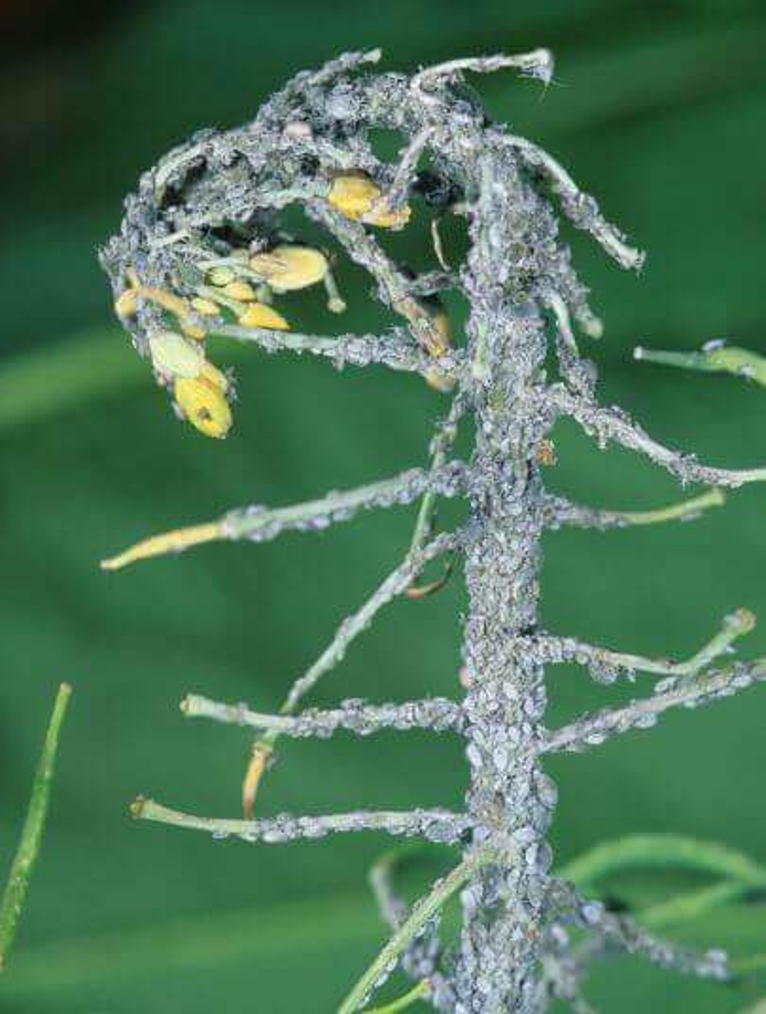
Query: I need to know if the main stem near [502, 617] is closer than 90 mm to the camera. Yes or no?
Result: No.
Query: How far back from the lens is pixel [388, 492]? Reply in plain English.
Result: About 191 mm.
Query: i need the depth for the side branch near [297, 515]
Reply in plain English.
Result: Depth: 189 mm.
Query: What is the direct line distance between the main stem near [502, 617] and the side branch near [297, 515]? Reply in plain English.
Result: Somewhere around 22 mm.
Query: Depth reading at pixel [176, 171]? Reply in plain English.
Result: The depth is 190 mm.
